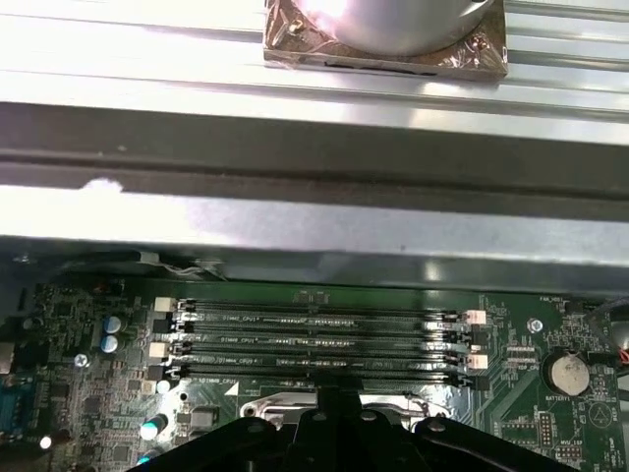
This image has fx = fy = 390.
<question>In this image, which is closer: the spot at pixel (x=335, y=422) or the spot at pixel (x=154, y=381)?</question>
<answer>The spot at pixel (x=335, y=422).</answer>
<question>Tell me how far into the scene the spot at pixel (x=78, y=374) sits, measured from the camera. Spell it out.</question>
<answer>Nineteen centimetres.</answer>
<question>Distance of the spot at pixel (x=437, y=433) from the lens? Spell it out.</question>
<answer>Ten centimetres.</answer>
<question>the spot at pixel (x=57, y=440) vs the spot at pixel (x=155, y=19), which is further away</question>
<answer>The spot at pixel (x=155, y=19).</answer>
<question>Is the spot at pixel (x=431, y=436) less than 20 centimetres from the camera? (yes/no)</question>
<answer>Yes.</answer>
